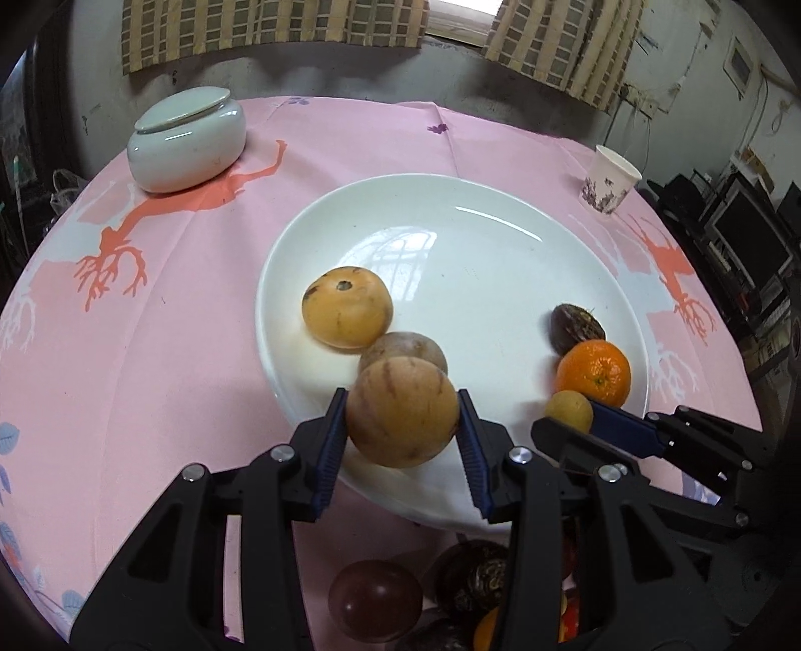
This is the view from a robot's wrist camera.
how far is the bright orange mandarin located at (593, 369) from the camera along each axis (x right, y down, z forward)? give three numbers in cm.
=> (10.4, 2.8, 14.0)
